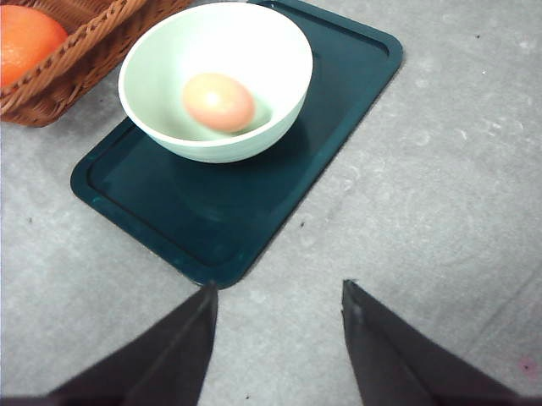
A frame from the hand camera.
Width of the tan egg at 217,101 please.
5.3 cm
Depth to the tan egg at 217,101, please.
27.5 cm
